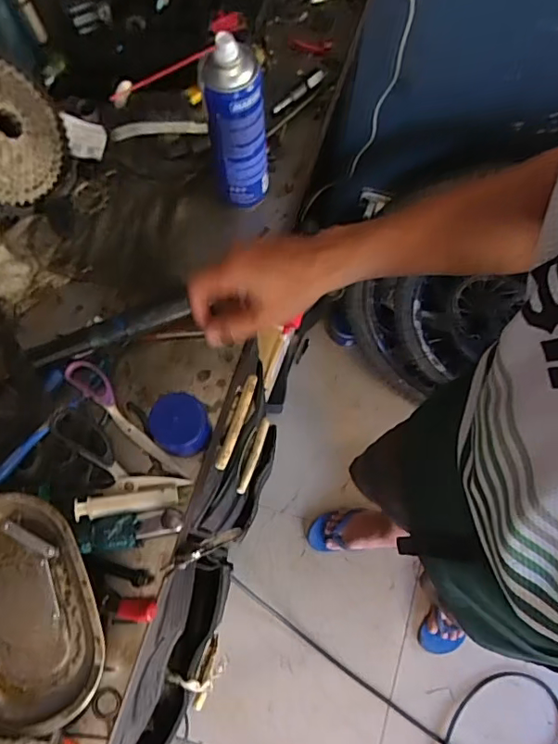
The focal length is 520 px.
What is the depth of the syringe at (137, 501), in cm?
56.1
